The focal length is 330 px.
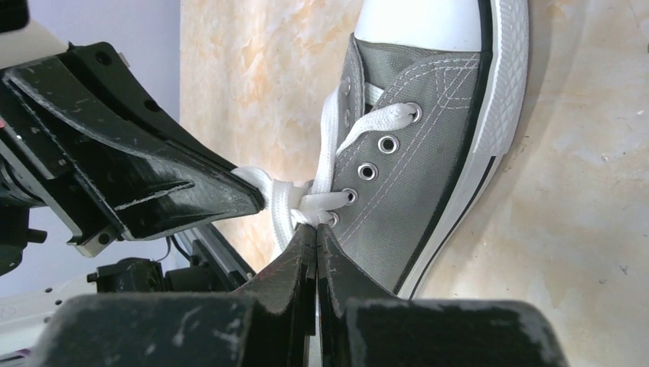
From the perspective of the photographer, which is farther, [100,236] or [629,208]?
[100,236]

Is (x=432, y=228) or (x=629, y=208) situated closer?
(x=629, y=208)

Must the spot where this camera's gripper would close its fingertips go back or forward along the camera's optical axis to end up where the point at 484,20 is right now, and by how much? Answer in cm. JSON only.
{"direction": "back", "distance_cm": 2.7}

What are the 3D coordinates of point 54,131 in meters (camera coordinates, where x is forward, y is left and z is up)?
(0.157, 0.130, 0.026)

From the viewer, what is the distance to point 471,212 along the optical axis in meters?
0.165

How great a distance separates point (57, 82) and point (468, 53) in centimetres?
18.2

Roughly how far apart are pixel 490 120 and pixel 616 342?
0.094 m

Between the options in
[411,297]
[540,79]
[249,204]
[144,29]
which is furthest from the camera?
[144,29]

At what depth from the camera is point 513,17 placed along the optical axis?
12.2 centimetres

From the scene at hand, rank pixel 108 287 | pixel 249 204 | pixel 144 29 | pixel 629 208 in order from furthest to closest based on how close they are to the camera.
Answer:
pixel 144 29
pixel 108 287
pixel 249 204
pixel 629 208

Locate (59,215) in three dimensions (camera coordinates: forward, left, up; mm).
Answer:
(173, 141, -16)

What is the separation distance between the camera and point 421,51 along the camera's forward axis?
13.2 cm

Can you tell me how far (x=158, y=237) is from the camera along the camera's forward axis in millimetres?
184

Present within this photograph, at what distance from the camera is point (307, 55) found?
0.898ft

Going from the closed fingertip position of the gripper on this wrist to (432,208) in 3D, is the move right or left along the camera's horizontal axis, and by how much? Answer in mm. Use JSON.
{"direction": "right", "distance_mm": 53}

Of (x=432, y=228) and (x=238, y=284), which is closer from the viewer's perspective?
(x=432, y=228)

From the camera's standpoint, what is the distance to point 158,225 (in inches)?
7.41

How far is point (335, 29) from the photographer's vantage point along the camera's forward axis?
0.242 meters

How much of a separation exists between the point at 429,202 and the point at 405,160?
0.022 m

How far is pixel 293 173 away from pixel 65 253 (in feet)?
1.975

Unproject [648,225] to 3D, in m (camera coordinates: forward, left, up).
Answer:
(0.112, -0.111, -0.014)

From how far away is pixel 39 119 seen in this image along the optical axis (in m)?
0.153

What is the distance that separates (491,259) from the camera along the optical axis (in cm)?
15.7

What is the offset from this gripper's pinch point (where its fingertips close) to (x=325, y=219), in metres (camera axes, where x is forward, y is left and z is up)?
(0.015, -0.004, 0.004)

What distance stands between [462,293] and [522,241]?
0.043 metres

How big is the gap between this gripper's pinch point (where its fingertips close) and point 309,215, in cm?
0.8

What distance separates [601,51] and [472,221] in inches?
3.35
